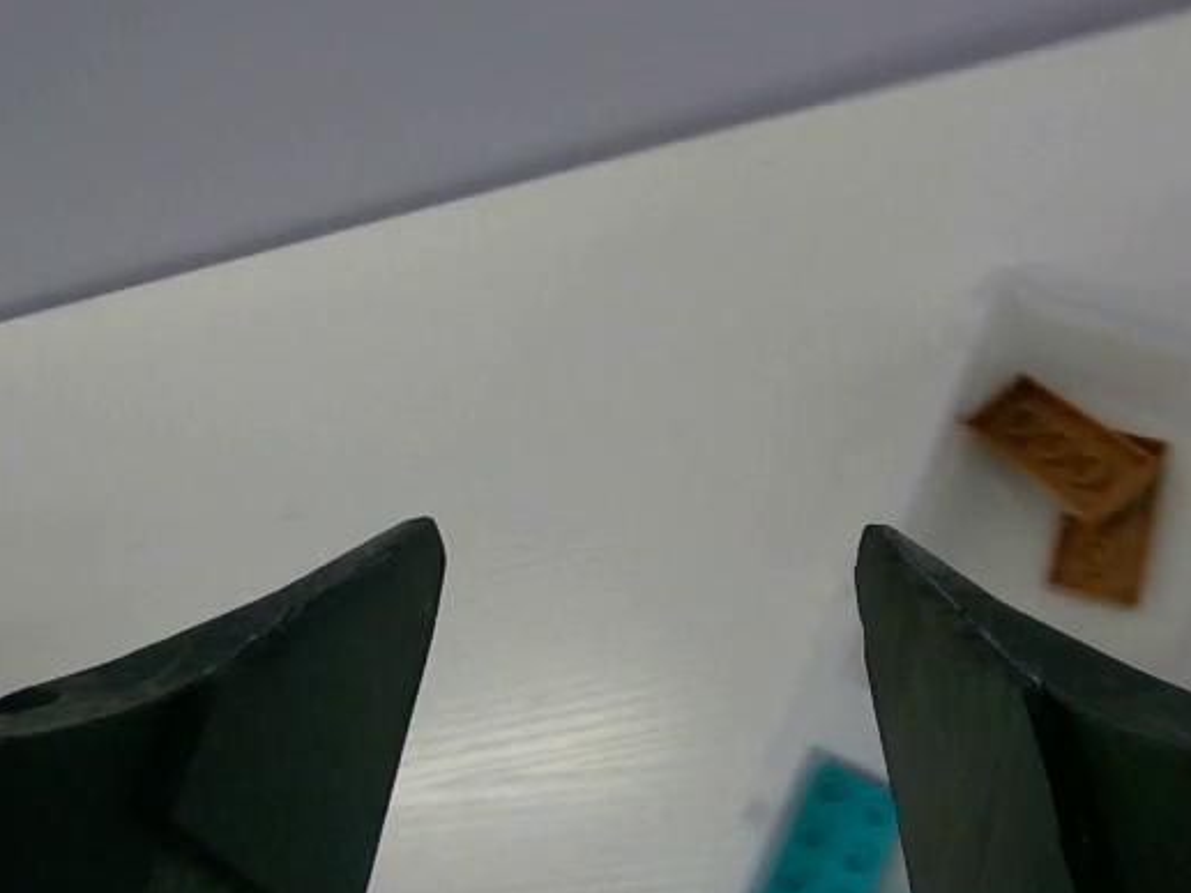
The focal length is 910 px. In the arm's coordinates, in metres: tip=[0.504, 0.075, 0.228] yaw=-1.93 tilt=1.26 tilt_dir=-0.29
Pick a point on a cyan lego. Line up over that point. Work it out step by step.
Cyan lego: at (832, 864)
Where the gripper would land: (796, 680)
Gap right in the picture ≈ 0.011 m
Gap up in the picture ≈ -0.062 m
Picture right, in the arm's axes = (cos(yaw), sin(yaw)) = (cos(-1.93), sin(-1.93)) = (-0.352, -0.936)
Picture up, in the arm's axes = (-sin(yaw), cos(yaw)) = (0.936, -0.352)
Move = gap right × picture right + gap up × picture up = 0.011 × (-0.352, -0.936) + (-0.062) × (0.936, -0.352) = (-0.062, 0.012) m
Goal = tip + move = (0.504, 0.075) + (-0.062, 0.012) = (0.442, 0.087) m
Length of the move = √((-0.062)² + 0.012²) = 0.063 m
Lined up before moving (within 0.02 m)? 0.063 ≥ 0.02, so no
